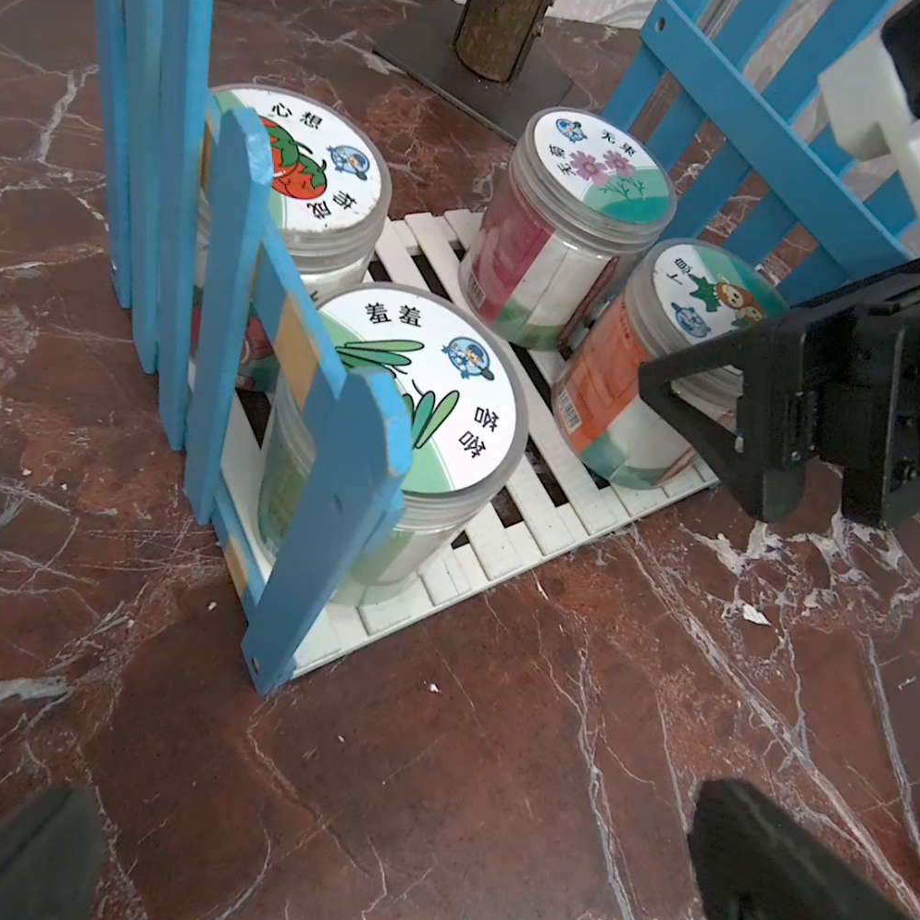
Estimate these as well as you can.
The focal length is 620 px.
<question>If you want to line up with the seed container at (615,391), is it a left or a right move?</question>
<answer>right</answer>
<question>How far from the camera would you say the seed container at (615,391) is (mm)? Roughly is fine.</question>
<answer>289</answer>
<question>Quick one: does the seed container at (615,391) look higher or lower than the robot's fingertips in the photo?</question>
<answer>higher</answer>
